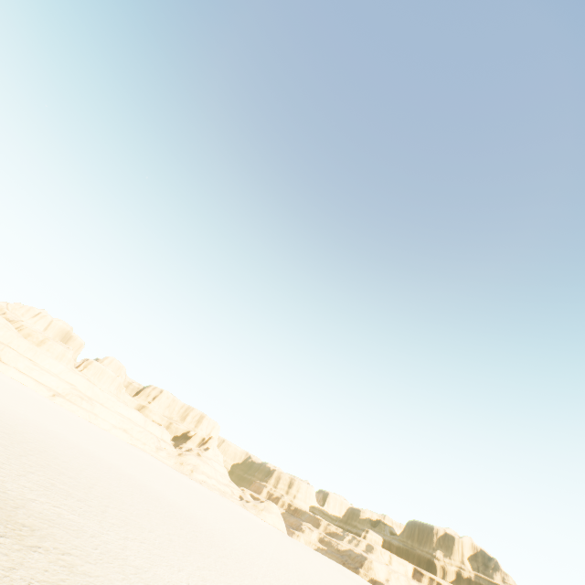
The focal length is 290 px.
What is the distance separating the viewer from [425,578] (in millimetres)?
71688

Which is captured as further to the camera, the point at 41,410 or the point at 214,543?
the point at 41,410

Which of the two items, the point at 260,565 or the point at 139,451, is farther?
the point at 139,451

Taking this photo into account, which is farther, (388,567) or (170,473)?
(388,567)

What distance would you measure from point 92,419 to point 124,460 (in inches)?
1922

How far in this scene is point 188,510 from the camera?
2711 cm

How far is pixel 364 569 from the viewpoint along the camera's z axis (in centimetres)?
6806

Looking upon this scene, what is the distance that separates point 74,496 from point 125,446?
63.5m

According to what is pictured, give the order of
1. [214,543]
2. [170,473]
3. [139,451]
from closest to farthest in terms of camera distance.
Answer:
[214,543] < [170,473] < [139,451]

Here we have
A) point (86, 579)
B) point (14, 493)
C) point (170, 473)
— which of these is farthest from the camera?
point (170, 473)

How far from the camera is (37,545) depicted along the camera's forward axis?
739 centimetres

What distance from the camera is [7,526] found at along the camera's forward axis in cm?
747

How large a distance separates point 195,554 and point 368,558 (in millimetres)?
79480

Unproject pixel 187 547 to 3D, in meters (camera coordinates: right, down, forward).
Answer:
(-5.30, 12.94, 14.81)

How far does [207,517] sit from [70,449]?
1503 centimetres

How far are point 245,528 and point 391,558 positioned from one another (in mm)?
60220

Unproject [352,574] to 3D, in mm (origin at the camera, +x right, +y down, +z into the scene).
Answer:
(12799, 60284, 62531)

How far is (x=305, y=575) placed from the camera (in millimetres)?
28891

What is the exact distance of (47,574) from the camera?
647cm

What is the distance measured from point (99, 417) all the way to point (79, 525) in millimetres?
84999

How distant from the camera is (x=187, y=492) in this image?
44.3 m

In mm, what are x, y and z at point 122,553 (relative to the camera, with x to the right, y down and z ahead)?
(-5670, 8727, 9781)

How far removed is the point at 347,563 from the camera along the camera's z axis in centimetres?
7131
